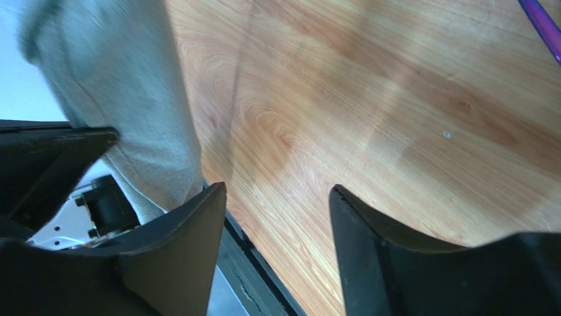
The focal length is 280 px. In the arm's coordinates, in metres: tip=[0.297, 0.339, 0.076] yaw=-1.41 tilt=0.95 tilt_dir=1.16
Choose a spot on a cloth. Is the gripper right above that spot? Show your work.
Cloth: at (98, 44)
Going straight down, the gripper lands at: (348, 157)
Gap right in the picture ≈ -0.105 m
Gap up in the picture ≈ 0.071 m
Picture right, in the arm's axes = (cos(yaw), sin(yaw)) = (cos(-1.41), sin(-1.41)) = (0.160, -0.987)
Picture up, in the arm's axes = (-sin(yaw), cos(yaw)) = (0.987, 0.160)
Move = gap right * picture right + gap up * picture up = -0.105 * (0.160, -0.987) + 0.071 * (0.987, 0.160) = (0.053, 0.115) m
New position = tip + move = (0.297, 0.339) + (0.053, 0.115) = (0.350, 0.454) m
Length of the move = sqrt(0.053^2 + 0.115^2) = 0.127 m
Lined up (within 0.02 m)? 0.127 >= 0.02, so no
